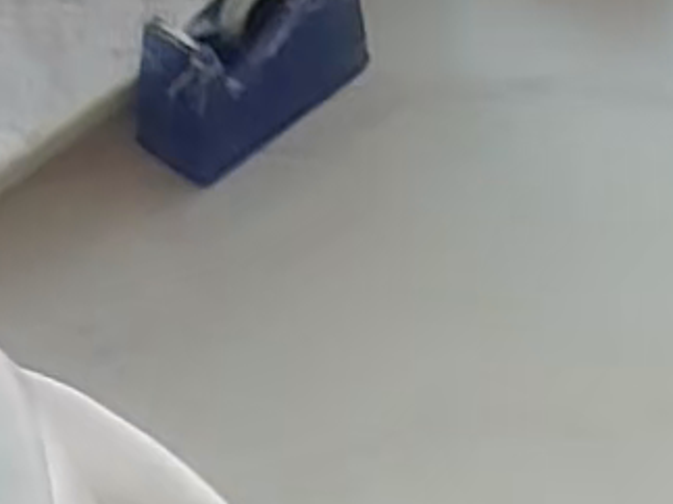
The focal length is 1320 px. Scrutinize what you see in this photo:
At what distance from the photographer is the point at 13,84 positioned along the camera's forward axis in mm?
714

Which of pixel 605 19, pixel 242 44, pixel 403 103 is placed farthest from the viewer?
pixel 605 19

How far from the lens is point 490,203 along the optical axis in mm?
790

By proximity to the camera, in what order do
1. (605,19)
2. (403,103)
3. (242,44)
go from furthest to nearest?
(605,19)
(403,103)
(242,44)

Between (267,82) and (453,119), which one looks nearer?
(267,82)

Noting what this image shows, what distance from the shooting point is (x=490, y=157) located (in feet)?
2.55

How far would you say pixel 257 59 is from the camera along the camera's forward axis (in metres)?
0.67

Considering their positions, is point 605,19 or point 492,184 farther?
point 605,19

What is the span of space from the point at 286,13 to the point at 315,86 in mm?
52

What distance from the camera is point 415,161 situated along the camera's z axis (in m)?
0.77

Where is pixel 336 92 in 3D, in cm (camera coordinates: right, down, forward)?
(0.0, -8.8, 72.3)

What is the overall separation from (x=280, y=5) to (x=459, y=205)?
0.616 feet

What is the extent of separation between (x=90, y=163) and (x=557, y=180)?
0.899 feet

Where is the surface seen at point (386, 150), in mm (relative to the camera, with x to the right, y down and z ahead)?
(29, -58, 761)

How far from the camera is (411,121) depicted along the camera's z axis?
2.468 feet

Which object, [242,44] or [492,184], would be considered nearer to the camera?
[242,44]

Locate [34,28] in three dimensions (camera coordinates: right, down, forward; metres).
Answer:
(-0.174, -0.129, 0.751)

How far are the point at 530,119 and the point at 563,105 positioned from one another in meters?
0.02

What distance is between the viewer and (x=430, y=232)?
79.9 centimetres

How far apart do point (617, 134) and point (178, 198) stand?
26.1cm

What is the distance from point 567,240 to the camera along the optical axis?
792mm

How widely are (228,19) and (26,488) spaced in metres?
0.49

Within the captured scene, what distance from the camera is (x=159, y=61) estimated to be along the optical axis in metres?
0.65
